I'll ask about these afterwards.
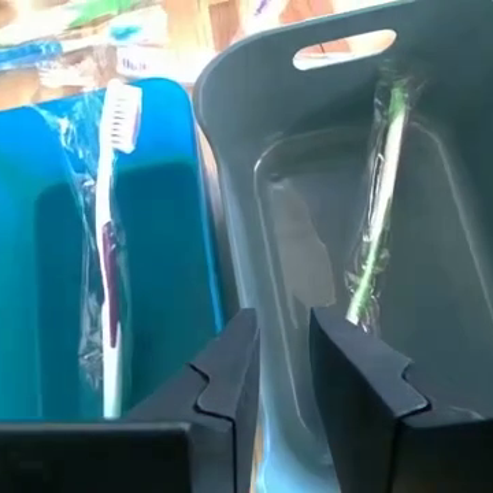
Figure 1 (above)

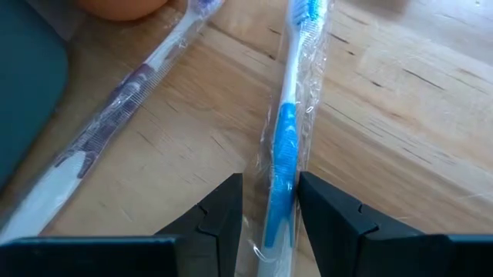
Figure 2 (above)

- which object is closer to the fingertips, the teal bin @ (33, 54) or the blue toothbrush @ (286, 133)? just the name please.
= blue toothbrush
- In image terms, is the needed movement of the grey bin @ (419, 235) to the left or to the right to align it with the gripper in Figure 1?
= left
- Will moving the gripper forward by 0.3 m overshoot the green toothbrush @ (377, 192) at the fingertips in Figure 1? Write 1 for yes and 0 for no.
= 1
